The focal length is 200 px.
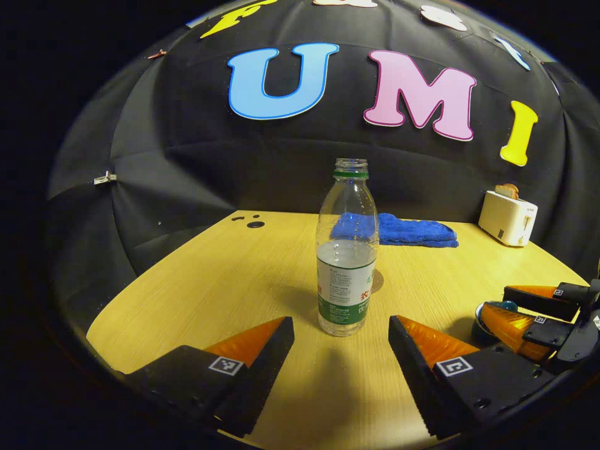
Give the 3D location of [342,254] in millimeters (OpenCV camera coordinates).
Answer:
(37, 30, 173)

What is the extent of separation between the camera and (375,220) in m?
0.170

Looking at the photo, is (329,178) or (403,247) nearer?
(403,247)

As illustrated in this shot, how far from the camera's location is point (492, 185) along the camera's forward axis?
1.497 ft

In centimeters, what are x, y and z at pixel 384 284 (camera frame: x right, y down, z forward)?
(14.5, 12.1, 31.6)

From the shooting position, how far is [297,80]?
0.418 metres

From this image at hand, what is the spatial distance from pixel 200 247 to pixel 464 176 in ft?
2.702

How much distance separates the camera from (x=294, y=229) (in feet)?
1.798

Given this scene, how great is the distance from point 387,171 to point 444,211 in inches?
10.74

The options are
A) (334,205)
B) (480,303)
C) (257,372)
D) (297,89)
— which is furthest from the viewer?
(297,89)

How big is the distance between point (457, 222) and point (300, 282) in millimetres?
632

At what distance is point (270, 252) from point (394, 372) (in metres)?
0.354

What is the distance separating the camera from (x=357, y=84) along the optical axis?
0.398 meters

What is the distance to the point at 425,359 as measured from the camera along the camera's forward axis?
0.232 ft

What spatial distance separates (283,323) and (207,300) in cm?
21.2

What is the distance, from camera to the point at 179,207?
0.619 m

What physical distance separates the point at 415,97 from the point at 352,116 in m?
0.202

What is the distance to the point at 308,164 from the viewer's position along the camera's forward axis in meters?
0.551

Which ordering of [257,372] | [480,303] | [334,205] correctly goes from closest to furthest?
1. [257,372]
2. [334,205]
3. [480,303]

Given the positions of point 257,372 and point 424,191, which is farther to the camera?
point 424,191

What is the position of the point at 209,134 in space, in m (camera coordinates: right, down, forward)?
(-0.300, -0.318, 0.530)

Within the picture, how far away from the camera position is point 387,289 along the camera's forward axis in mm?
303
